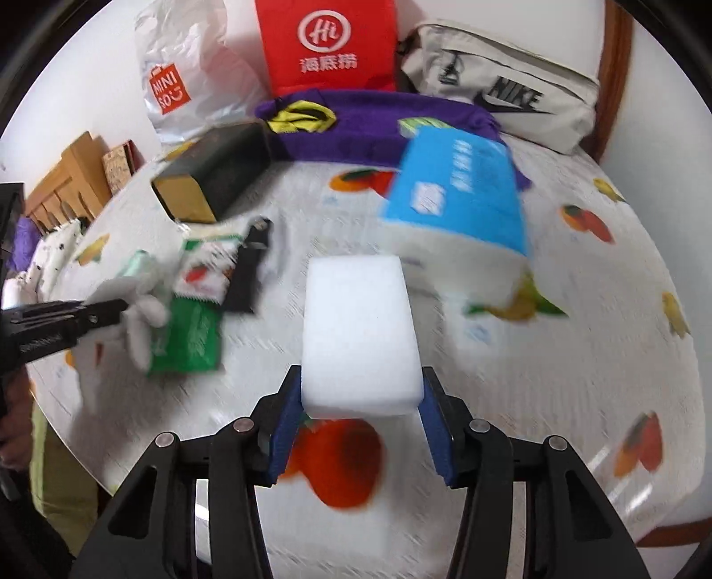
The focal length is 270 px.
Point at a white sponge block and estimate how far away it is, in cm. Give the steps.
Location: (359, 356)
Opposite edges: (303, 339), (415, 333)
Size in the image = √((415 − 303)² + (339 − 333)²) = 112 px
Physical size ≈ 4.9 cm
Distance from the camera = focal length × physical size / size in the image = 270 × 4.9 / 112 = 11.8 cm
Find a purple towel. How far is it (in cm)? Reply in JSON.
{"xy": [364, 135], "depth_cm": 24.6}
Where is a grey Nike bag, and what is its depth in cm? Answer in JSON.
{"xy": [540, 101], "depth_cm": 27.6}
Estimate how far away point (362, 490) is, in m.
0.117
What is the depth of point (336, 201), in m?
0.239
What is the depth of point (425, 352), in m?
0.158
